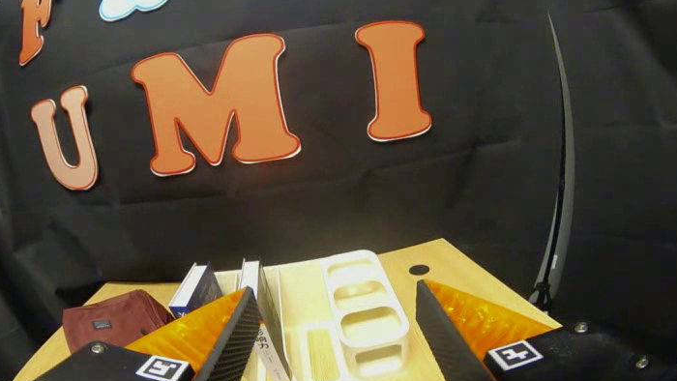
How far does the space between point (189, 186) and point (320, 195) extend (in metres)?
0.319

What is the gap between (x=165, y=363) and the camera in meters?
0.071

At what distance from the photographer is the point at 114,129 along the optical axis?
58.2 centimetres

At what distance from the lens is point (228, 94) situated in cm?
60.0

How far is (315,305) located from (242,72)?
0.575 m

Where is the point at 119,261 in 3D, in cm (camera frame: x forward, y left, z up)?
(73.0, 63.5, -26.4)

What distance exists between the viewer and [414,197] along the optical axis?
0.814m

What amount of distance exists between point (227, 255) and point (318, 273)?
32.9 cm

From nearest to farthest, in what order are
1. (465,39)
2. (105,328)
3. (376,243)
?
(105,328) < (465,39) < (376,243)

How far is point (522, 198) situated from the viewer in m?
0.859

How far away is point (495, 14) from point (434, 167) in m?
0.534

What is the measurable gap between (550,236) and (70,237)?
5.195ft

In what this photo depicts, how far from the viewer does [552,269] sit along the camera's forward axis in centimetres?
91.8

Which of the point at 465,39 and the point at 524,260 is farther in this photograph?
the point at 524,260

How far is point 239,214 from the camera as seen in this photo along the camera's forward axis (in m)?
0.742

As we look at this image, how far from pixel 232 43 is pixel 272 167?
32.8 cm

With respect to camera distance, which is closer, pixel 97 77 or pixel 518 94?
pixel 97 77

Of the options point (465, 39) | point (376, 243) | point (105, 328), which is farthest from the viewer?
point (376, 243)

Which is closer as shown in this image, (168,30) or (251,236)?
(168,30)

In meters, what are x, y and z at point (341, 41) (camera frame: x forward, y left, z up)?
(0.614, -0.011, 0.373)

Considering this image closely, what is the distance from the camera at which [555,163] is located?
83.1cm

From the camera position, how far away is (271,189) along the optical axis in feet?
2.353

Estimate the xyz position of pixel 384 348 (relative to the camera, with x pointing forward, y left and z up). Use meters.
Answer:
(0.424, -0.074, -0.283)
